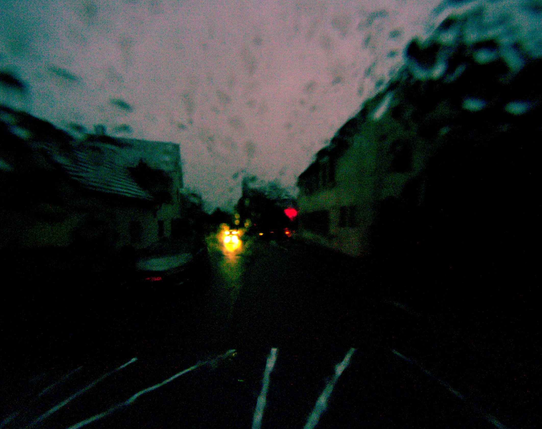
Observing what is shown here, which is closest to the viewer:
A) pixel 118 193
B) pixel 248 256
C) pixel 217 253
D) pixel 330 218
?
pixel 118 193

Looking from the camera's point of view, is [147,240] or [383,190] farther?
[147,240]

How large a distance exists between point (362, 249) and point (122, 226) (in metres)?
11.8

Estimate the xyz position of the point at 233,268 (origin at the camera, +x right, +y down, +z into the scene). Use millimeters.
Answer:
(-1705, 2488, 10670)

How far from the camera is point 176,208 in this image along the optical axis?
22097mm

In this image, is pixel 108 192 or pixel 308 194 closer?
pixel 108 192

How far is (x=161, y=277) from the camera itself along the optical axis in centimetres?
618

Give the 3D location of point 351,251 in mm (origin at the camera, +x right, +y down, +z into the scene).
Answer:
(3769, 1706, 10653)

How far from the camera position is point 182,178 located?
26.0 meters

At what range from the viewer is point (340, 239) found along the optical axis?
12142 mm

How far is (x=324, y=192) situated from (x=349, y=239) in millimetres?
5245

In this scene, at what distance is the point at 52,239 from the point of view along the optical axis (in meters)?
8.23

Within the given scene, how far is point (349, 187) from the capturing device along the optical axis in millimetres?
11091

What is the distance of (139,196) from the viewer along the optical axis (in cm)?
1356

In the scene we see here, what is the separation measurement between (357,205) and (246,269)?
5.59 meters

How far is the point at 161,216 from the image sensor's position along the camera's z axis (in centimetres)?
1679

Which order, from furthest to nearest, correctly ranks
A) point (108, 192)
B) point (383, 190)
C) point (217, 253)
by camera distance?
point (217, 253)
point (108, 192)
point (383, 190)

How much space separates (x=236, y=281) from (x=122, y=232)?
782cm

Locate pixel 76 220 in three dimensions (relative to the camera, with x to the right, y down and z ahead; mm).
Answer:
(-7493, 250, 9133)

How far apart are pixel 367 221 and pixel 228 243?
22.2 m

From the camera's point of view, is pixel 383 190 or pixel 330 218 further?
pixel 330 218

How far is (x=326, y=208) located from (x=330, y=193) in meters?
1.21

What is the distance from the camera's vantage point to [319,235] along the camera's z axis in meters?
16.9
